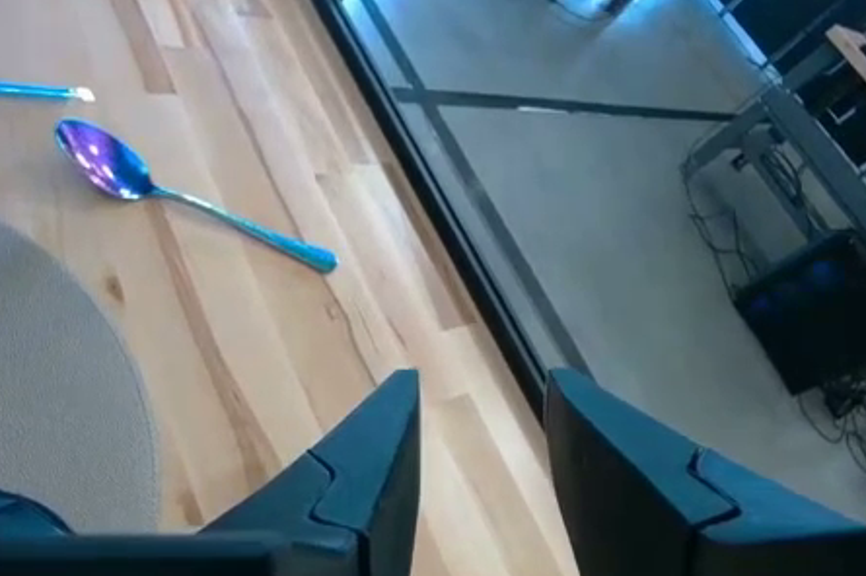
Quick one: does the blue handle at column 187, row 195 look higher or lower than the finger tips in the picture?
higher
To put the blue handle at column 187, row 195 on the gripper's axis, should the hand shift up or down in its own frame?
down
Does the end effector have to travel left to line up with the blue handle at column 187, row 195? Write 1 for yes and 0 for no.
1
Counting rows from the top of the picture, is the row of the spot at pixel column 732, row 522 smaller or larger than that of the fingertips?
larger
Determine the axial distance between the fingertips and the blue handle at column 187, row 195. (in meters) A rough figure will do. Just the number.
0.35
